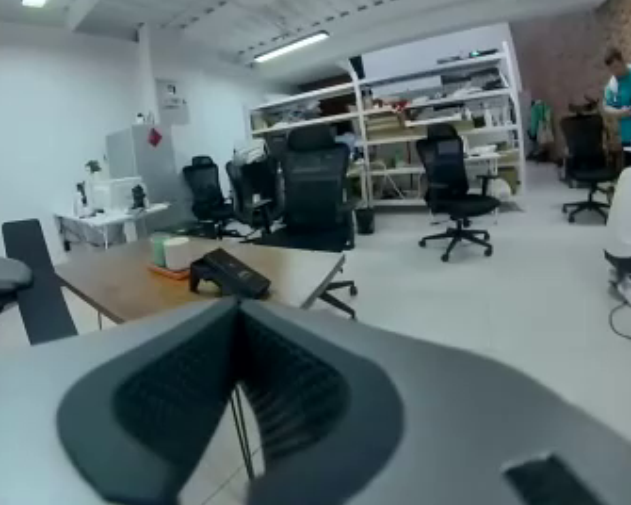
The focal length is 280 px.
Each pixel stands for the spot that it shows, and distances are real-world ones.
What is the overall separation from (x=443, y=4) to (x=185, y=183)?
377.4 centimetres

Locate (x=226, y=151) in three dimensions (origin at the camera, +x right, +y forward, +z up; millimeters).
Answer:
(-1180, 3574, 1349)

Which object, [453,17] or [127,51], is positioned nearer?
[127,51]

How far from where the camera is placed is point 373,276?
2.275 metres

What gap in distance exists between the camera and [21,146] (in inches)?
56.42

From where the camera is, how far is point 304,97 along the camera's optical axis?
3.494m

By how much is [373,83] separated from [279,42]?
1.620 m

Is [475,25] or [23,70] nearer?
[23,70]

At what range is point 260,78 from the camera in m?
4.044

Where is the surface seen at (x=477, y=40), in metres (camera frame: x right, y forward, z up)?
(3.044, 3.926, 3.288)

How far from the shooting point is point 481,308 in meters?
1.739

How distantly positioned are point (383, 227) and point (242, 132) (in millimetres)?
2392

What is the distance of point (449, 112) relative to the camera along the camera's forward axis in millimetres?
3063

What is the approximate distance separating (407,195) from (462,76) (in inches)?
65.22

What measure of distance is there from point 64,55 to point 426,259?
3.765 meters

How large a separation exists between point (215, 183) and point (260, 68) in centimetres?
233.1

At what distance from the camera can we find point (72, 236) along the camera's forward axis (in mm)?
2030

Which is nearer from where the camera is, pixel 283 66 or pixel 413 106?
pixel 413 106

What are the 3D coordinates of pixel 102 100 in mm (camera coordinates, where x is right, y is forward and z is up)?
(-2066, 1985, 1407)

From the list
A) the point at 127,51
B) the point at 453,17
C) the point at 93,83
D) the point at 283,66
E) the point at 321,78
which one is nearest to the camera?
the point at 93,83

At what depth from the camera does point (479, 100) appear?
9.223 feet

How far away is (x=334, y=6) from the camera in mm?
2628

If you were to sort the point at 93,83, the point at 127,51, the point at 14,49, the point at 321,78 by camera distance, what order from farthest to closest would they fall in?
1. the point at 321,78
2. the point at 127,51
3. the point at 93,83
4. the point at 14,49
